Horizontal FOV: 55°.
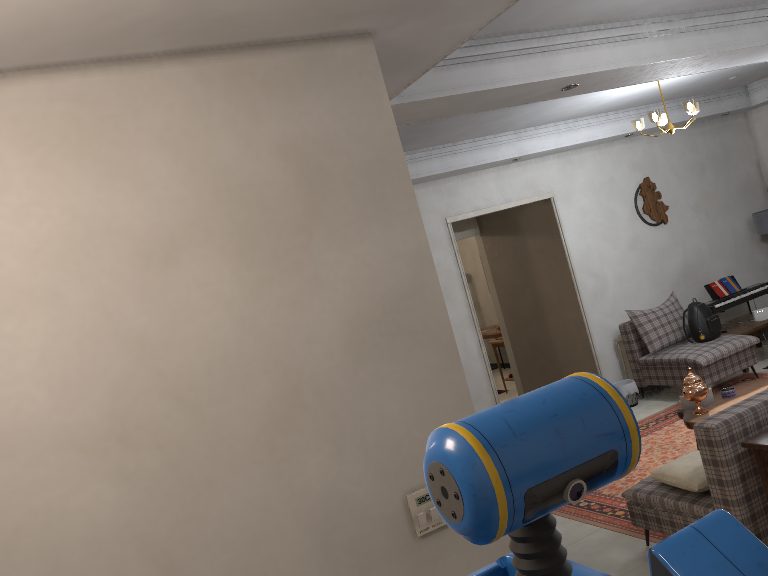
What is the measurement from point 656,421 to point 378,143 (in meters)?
5.514

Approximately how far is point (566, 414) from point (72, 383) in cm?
158.4

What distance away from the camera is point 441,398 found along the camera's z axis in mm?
2385

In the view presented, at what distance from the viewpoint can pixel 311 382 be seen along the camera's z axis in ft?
7.233

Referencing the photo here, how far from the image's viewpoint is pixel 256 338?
214.7 cm

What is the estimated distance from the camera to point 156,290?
80.39 inches

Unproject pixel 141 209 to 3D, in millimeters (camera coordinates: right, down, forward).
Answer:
(-677, -219, 2047)

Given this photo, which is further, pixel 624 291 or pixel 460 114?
pixel 624 291

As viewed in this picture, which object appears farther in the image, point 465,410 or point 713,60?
point 713,60

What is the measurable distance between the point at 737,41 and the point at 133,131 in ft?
13.298

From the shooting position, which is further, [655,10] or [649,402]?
[649,402]

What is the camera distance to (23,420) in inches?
73.66

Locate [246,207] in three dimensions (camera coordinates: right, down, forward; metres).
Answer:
(-0.408, -0.239, 2.175)

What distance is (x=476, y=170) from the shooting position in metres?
7.468

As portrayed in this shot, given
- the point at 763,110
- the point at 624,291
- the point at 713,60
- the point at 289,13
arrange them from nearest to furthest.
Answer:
the point at 289,13 → the point at 713,60 → the point at 624,291 → the point at 763,110

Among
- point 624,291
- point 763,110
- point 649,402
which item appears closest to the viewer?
point 649,402

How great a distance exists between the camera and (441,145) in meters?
6.811

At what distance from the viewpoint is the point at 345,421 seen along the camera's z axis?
88.09 inches

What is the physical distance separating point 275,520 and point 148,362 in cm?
58.2

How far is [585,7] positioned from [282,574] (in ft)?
9.983

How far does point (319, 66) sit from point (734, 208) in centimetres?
816.1

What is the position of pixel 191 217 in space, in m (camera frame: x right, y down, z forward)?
(-0.552, -0.202, 2.103)

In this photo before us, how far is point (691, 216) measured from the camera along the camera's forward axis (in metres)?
8.765
